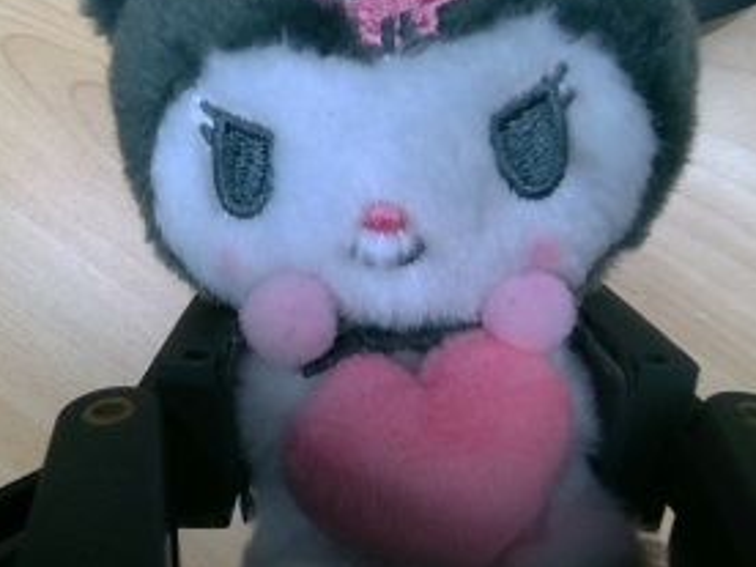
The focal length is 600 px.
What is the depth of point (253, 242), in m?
0.07
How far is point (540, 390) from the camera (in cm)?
6.9
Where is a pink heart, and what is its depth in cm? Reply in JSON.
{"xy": [428, 450], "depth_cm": 6.4}
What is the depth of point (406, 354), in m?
0.07
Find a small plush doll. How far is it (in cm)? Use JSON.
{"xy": [404, 121], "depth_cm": 6.1}
